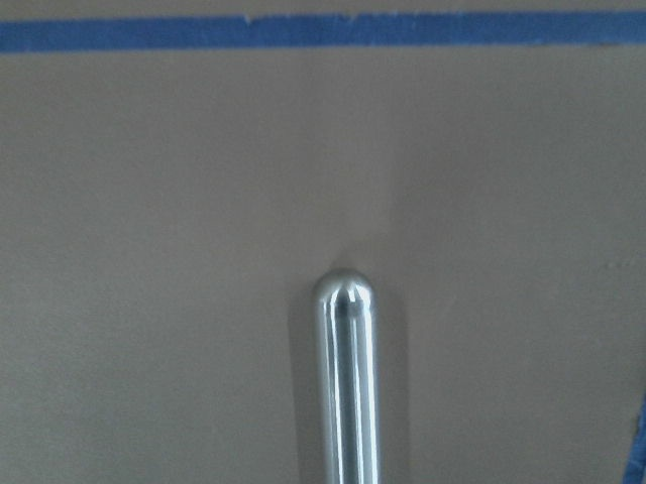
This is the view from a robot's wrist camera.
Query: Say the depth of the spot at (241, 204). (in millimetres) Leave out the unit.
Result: 175
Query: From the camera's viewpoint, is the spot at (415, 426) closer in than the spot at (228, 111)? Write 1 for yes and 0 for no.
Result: 0
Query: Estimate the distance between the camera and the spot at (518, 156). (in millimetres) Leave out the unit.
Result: 169
